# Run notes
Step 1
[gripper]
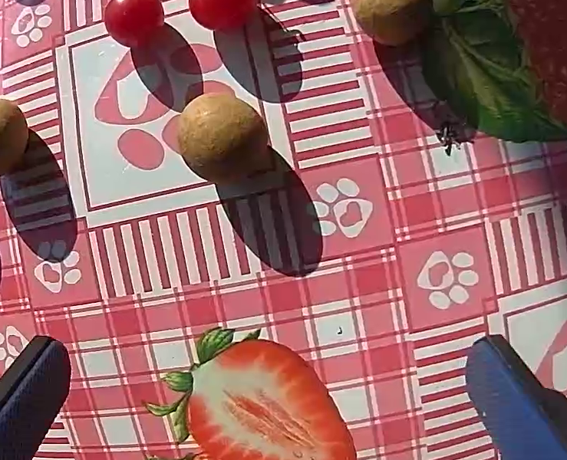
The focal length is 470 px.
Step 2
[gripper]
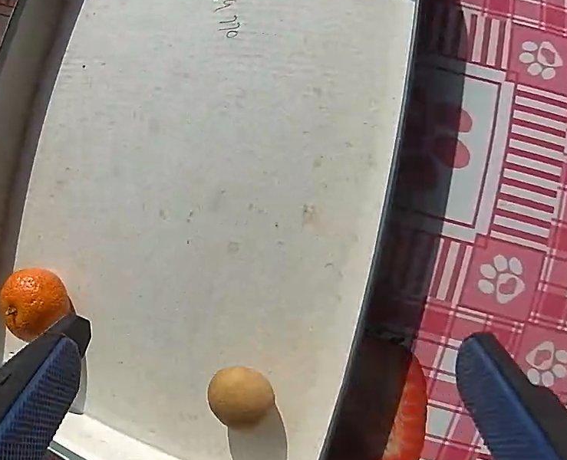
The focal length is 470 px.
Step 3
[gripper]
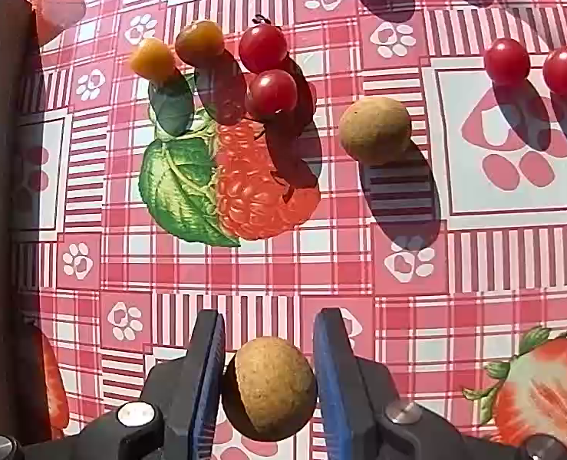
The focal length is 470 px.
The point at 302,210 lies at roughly 195 millimetres from the camera.
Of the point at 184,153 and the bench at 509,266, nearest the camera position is the bench at 509,266.
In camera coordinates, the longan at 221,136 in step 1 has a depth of 125 millimetres.
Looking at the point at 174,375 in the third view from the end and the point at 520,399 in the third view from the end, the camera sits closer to the point at 520,399 in the third view from the end.
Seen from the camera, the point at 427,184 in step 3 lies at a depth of 183 millimetres.
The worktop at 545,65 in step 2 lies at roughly 171 millimetres from the camera.
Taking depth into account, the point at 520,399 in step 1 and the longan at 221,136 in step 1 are 98 millimetres apart.
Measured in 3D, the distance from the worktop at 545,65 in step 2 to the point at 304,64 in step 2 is 107 millimetres.
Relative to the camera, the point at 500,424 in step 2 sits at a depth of 85 millimetres.
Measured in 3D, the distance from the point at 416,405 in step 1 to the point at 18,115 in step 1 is 165 millimetres.
